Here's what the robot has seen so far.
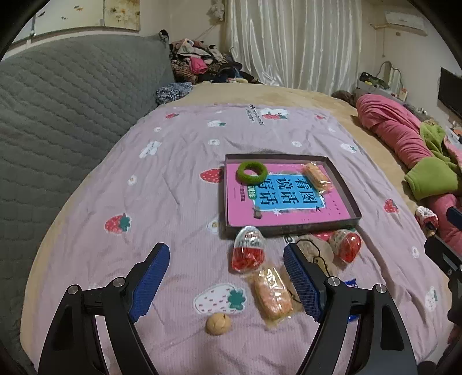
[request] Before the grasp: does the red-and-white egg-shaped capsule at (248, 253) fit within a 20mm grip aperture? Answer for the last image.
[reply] No
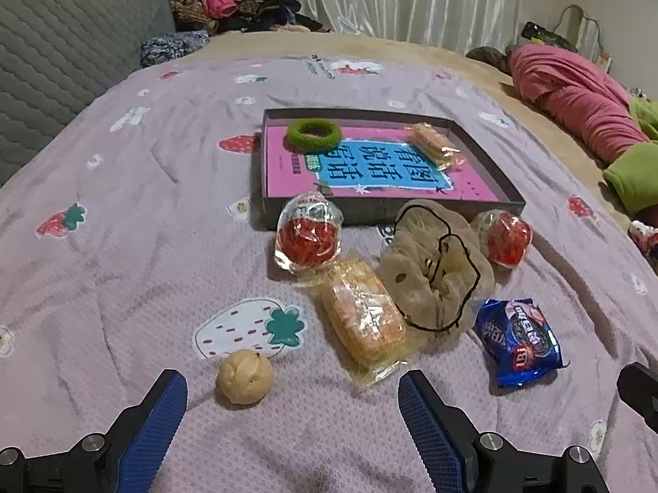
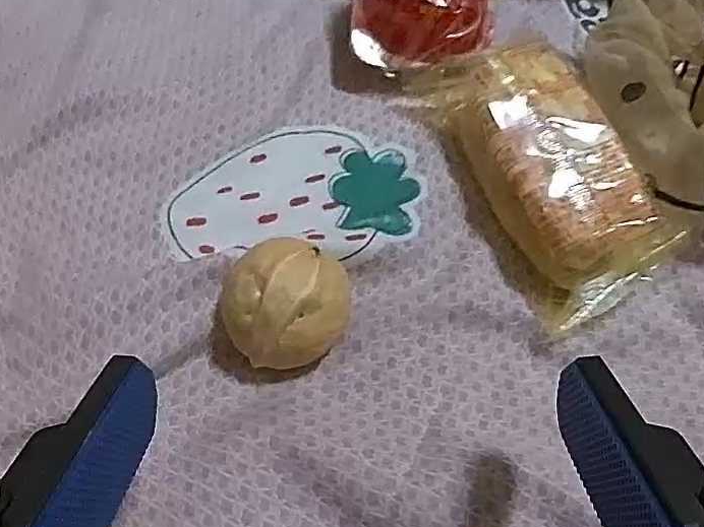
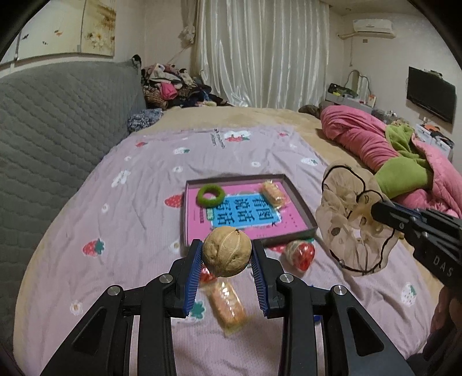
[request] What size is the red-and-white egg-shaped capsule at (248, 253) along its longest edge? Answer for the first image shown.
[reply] It comes to about 78mm.
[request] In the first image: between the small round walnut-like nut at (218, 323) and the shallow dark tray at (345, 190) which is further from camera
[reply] I'd go with the shallow dark tray.
